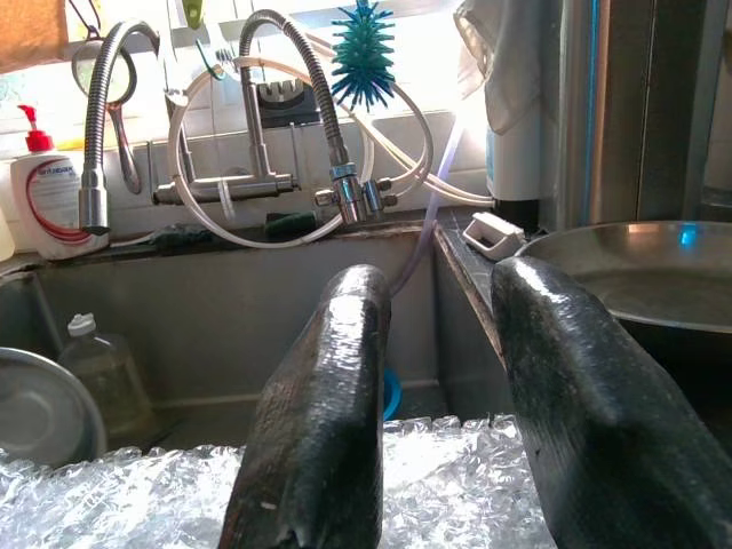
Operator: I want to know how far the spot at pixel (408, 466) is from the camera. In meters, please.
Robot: I'd estimate 0.144 metres.
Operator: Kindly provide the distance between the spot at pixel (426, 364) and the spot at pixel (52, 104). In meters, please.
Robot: roughly 0.655 metres
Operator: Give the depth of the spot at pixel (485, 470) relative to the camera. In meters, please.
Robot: The spot at pixel (485, 470) sits about 0.140 metres away.
